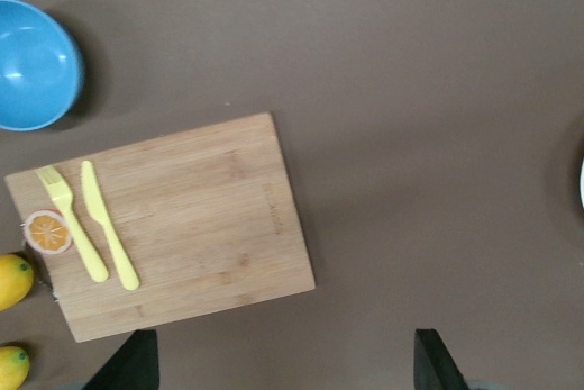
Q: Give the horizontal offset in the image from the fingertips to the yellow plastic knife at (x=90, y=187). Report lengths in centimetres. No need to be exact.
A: 26 centimeters left
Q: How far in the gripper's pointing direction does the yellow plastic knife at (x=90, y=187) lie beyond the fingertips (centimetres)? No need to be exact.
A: 36 centimeters
